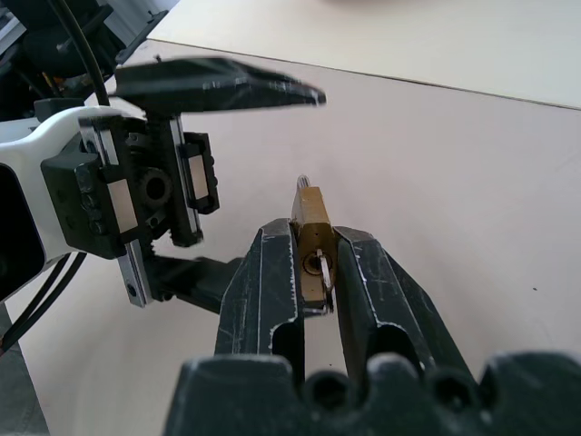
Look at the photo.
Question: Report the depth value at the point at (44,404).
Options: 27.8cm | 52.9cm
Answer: 27.8cm

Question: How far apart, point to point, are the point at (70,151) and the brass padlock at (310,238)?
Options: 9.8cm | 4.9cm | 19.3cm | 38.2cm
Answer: 9.8cm

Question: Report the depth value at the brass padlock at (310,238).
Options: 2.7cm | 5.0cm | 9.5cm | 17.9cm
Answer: 9.5cm

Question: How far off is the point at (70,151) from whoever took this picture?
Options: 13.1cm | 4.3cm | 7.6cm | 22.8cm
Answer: 13.1cm

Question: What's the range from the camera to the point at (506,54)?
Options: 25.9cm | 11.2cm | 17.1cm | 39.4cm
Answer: 25.9cm

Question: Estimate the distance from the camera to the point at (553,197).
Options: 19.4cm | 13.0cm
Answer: 19.4cm

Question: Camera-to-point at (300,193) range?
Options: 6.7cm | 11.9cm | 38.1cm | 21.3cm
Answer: 11.9cm

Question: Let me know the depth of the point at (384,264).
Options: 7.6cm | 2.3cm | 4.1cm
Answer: 7.6cm

